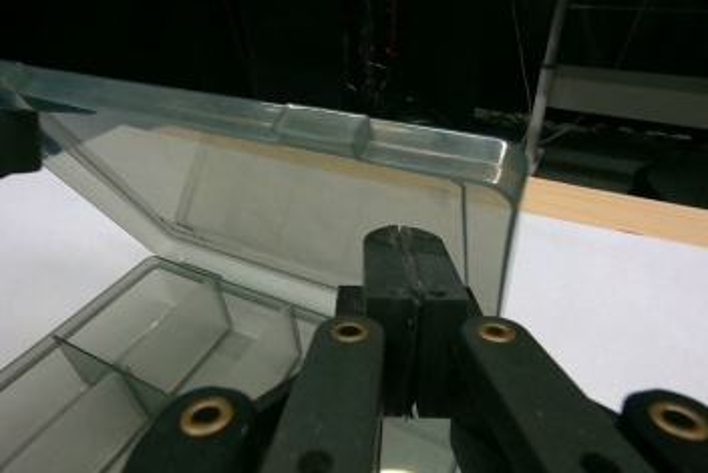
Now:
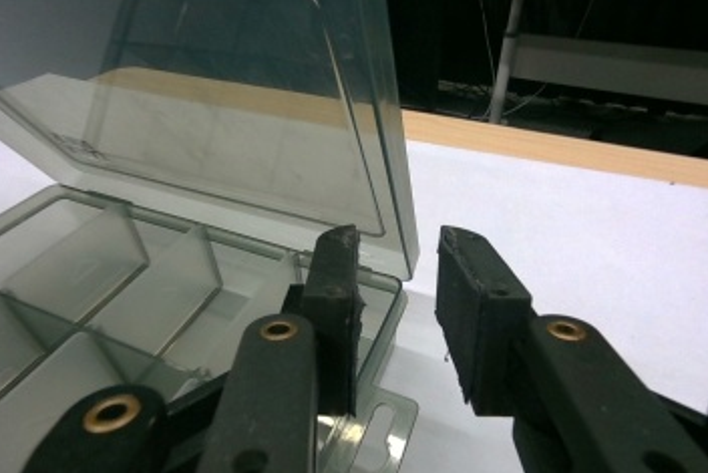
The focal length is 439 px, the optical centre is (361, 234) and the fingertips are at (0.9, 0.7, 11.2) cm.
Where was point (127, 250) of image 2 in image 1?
[219, 324]
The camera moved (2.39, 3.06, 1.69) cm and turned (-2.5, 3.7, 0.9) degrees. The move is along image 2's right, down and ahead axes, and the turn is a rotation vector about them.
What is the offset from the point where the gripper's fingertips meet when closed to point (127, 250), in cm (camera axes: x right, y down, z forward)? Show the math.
Same point in image 1: (219, 324)
Lens distortion: small
With the camera's turn undone = (219, 324) rotated by (2.5, -3.7, -0.9) degrees = (190, 309)
Disparity in x = 190 − 127 = 63 px
Pixels from centre = 190 − 361 = -171 px
Depth = (focal length × move right − pixels from centre × move ahead) ÷ disparity = (439 × 2.39 − (-171) × 1.69) ÷ 63 = (1049.21 − (-288.99)) ÷ 63 = 1338.2 ÷ 63 = 21.2 cm
Right of the camera = (x − centre x) × depth ÷ focal length = (127 − 361) × 21.2 ÷ 439 = -11.3 cm
Down from the camera = (y − centre y) × depth ÷ focal length = (250 − 234) × 21.2 ÷ 439 = 0.8 cm
Offset = (right, down, depth) − fingertips = (-11.3, 0.8, 21.2) − (0.9, 0.7, 11.2) = (-12.2, 0.1, 10.0) cm
Between the fingers? no
